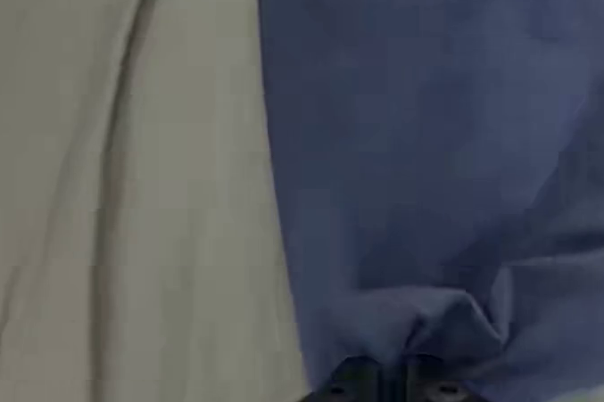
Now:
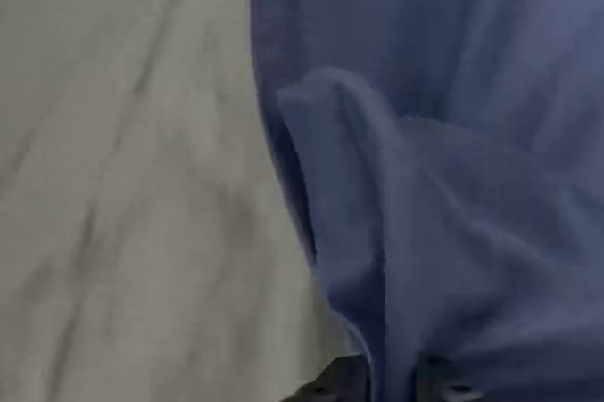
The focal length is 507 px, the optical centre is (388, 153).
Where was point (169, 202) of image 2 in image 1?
out of view
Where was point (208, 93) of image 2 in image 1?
[185, 400]
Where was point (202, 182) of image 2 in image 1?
out of view
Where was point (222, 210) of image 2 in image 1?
out of view
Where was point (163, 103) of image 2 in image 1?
out of view
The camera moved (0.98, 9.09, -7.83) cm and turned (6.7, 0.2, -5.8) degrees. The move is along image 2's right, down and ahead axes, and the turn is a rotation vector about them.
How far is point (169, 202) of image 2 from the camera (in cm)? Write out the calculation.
Same point in image 1: out of view, so can't triangulate
Depth by eye ~ 16.2 cm
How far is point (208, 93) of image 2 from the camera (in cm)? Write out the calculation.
Same point in image 1: (185, 400)
Lens distortion: too large to triangulate
Depth by eye ~ 18.1 cm
